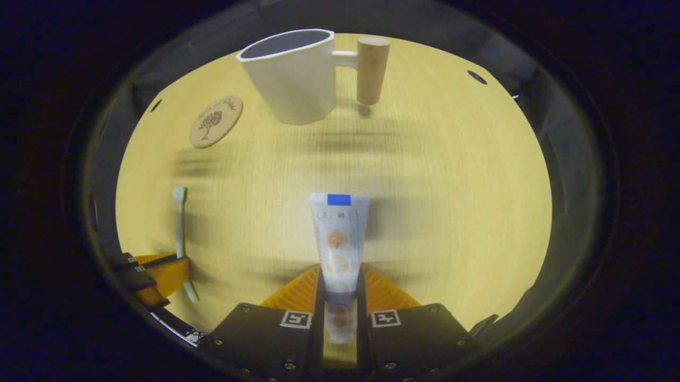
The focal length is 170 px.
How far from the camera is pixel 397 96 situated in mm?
173

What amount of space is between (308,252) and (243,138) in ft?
0.504

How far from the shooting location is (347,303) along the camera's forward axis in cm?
11.2

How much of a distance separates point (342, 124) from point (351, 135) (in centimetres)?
1.7

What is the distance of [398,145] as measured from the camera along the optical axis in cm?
16.0

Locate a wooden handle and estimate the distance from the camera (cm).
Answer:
(371, 69), 9.3 cm

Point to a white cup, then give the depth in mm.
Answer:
(292, 74), 89 mm

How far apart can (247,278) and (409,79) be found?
0.357 m

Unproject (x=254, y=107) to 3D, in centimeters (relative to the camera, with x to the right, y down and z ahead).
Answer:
(-10.7, -12.4, 16.6)

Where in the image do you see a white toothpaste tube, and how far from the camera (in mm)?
[339, 233], 115 mm

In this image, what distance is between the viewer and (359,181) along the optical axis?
15.2cm

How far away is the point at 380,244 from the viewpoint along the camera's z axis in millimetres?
143

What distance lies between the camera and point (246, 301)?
129mm

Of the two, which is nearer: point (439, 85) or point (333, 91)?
point (333, 91)

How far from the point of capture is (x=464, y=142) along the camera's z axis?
0.164m

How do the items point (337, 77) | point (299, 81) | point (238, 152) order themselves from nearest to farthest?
point (299, 81)
point (238, 152)
point (337, 77)

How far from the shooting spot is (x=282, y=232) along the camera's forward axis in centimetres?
14.4

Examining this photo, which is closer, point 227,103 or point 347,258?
point 347,258

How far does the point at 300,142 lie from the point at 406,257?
0.529ft

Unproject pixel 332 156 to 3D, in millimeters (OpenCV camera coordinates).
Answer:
(-7, -41, 157)
